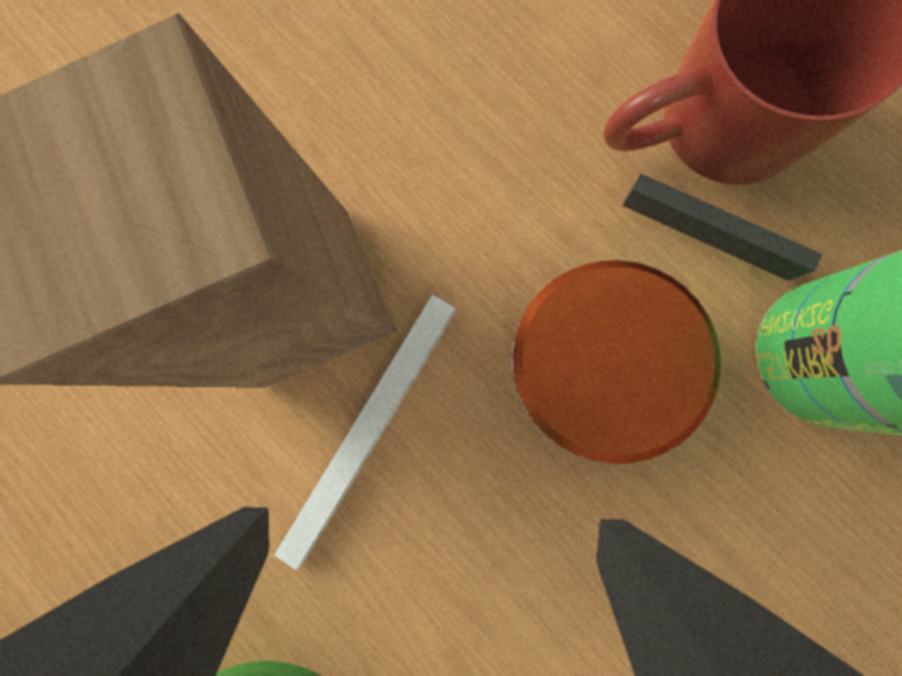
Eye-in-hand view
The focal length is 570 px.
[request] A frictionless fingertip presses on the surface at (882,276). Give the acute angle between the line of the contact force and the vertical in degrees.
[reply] 90 deg
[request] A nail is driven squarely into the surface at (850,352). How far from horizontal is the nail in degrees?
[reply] 0 deg
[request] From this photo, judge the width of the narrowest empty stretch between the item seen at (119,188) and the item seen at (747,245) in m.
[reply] 0.12 m
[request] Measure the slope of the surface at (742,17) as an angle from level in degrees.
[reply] 88 deg
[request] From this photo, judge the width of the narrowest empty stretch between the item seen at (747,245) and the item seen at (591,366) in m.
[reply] 0.03 m
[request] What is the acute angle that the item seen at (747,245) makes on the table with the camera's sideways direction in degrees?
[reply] 27 deg
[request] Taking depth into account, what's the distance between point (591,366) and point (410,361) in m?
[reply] 0.08 m
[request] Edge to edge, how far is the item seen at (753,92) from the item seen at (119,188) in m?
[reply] 0.12 m
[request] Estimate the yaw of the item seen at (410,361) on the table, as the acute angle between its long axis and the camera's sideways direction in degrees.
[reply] 59 deg
